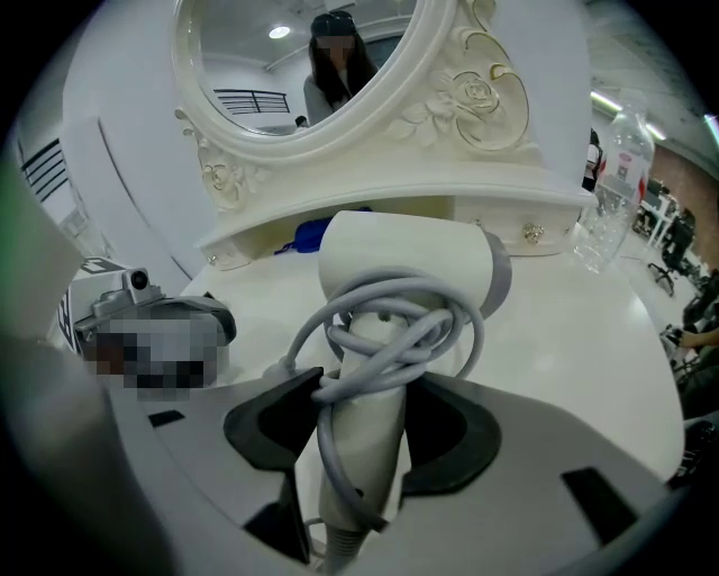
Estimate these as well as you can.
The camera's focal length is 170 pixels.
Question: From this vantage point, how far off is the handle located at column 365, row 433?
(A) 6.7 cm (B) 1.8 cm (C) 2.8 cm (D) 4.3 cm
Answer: (A) 6.7 cm

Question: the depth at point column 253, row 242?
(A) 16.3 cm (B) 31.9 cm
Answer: (B) 31.9 cm

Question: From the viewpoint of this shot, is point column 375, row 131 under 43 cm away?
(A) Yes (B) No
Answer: (A) Yes

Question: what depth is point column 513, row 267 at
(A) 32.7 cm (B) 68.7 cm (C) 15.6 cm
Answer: (C) 15.6 cm

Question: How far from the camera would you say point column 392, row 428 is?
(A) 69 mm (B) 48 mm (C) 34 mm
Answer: (A) 69 mm

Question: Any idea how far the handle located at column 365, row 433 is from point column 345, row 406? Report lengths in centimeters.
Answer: 1.7 cm

